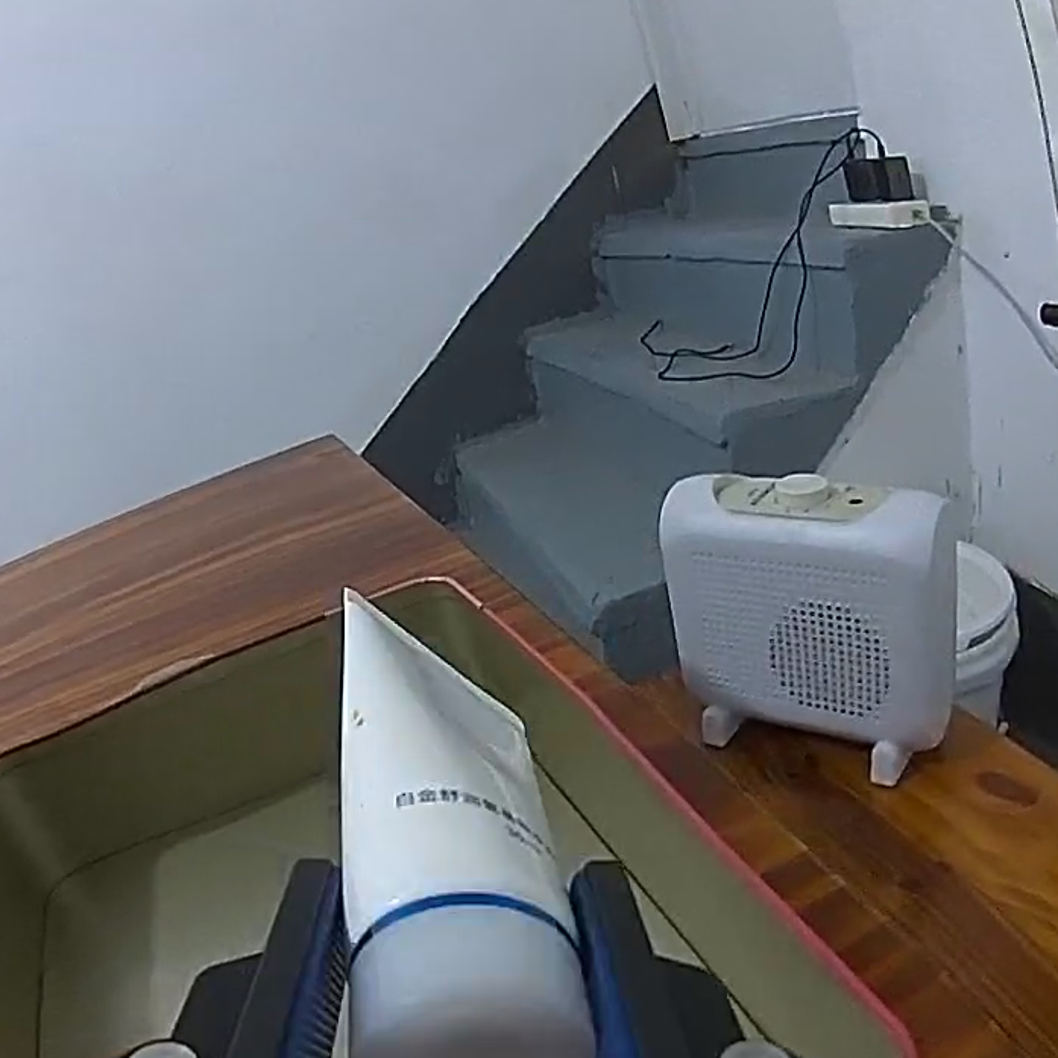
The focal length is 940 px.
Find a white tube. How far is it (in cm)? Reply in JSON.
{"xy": [468, 1008], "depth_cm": 8.2}
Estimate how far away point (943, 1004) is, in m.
0.180
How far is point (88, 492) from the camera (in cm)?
186.4
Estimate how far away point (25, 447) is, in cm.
179.4
